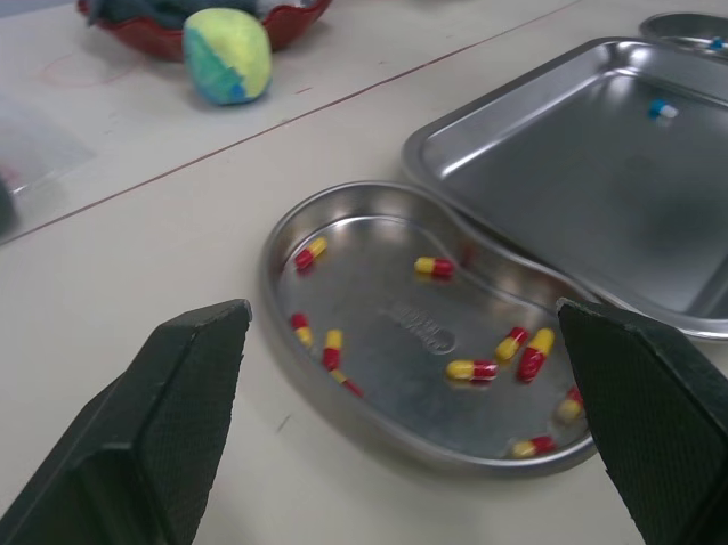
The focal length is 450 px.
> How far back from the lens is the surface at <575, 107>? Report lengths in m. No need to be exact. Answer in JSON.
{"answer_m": 0.36}
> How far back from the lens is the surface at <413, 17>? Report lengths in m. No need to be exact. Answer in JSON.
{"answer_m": 0.50}
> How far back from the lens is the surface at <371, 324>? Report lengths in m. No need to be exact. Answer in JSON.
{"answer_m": 0.22}
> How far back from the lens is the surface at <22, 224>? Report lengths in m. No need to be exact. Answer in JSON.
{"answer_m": 0.27}
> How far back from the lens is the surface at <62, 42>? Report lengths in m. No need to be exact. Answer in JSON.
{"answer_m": 0.45}
